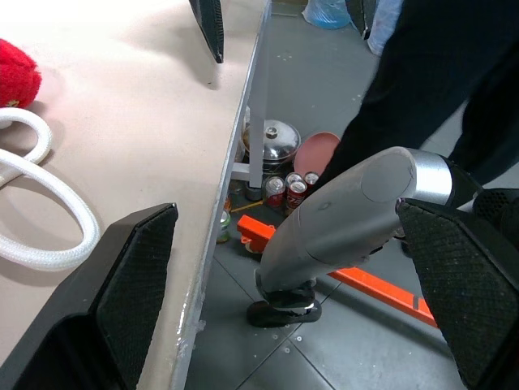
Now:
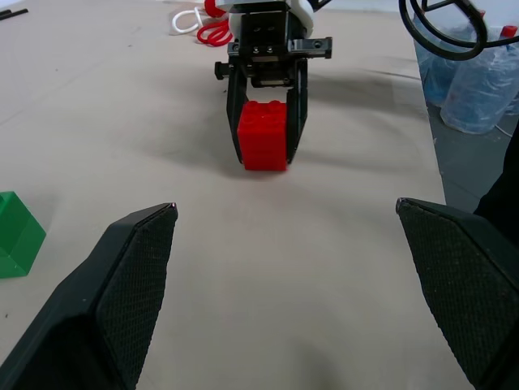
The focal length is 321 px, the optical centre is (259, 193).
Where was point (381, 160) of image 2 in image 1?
hidden
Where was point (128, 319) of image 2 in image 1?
on the gripper
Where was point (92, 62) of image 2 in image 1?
out of view
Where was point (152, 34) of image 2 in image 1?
out of view
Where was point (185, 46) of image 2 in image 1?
out of view
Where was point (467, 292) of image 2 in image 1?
on the gripper
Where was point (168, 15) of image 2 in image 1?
out of view
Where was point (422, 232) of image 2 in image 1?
on the gripper
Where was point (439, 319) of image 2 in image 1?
on the gripper
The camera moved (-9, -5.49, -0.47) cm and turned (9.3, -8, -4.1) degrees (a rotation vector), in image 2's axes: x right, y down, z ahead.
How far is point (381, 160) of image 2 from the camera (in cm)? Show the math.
Same point in image 1: hidden, so can't triangulate
Estimated depth ≈ 24.3 cm
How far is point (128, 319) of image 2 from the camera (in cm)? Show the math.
Same point in image 1: it moves with the camera, so can't triangulate
Estimated depth ≈ 6.6 cm
